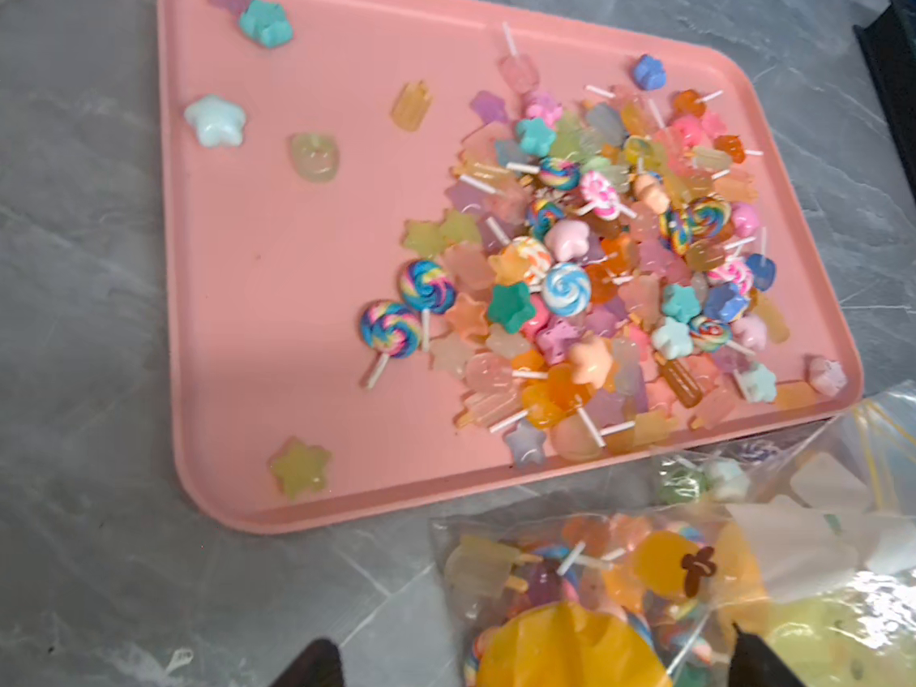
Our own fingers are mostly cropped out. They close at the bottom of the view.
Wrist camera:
fingertips → the pink tray seen at (250, 283) - 201 millimeters
